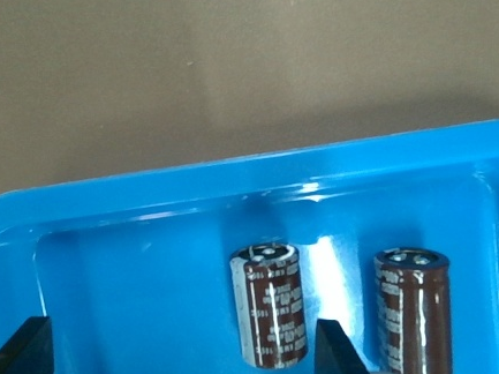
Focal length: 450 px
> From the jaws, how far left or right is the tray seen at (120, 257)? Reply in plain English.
Laterally, the tray lies away from the gripper tips by 0.033 metres left.
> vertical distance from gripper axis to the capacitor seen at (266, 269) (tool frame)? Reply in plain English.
On the wrist cam picture, the capacitor seen at (266, 269) is away from where the fingers aim, vertically, by 0.023 metres up.
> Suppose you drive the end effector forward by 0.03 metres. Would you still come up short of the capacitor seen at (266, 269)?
No.
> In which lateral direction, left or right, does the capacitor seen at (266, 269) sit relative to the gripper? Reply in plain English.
To center on the capacitor seen at (266, 269), the arm must translate right.
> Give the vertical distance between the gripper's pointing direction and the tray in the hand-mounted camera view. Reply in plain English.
Seen from the wrist camera, the tray sits off the gripper axis vertically, at 0.018 metres up.
